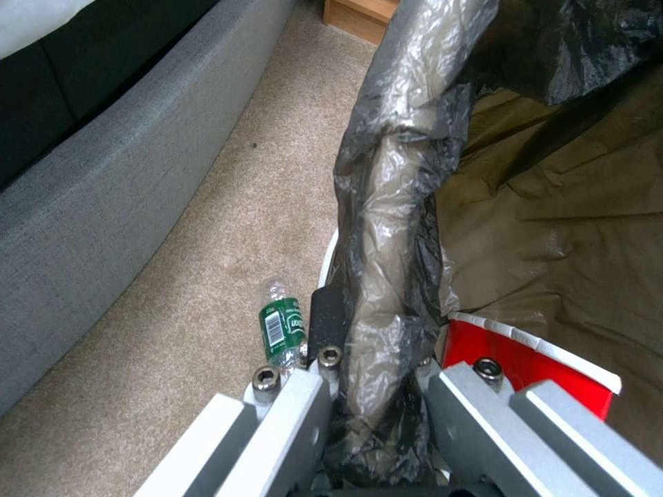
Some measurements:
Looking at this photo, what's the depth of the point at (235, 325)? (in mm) Maybe 484 millimeters.
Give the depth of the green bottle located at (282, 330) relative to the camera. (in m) It's about 0.436 meters away.
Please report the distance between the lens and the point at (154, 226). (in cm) Somewhere near 47.5 centimeters.
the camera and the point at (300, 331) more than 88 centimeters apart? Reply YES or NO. NO
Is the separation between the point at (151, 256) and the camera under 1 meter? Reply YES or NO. YES
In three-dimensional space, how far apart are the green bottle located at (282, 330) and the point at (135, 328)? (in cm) Straight line: 20.1 centimeters.
